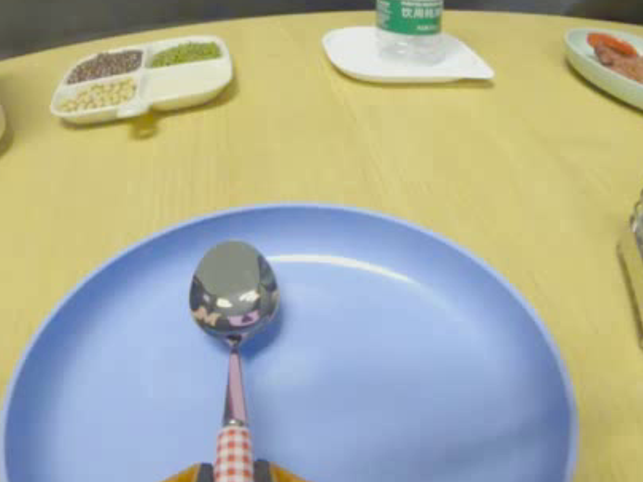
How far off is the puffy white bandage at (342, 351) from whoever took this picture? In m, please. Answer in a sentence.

I don't see a puffy white bandage.

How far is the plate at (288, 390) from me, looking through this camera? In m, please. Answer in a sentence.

The camera is separated from the plate at (288, 390) by 0.195m.

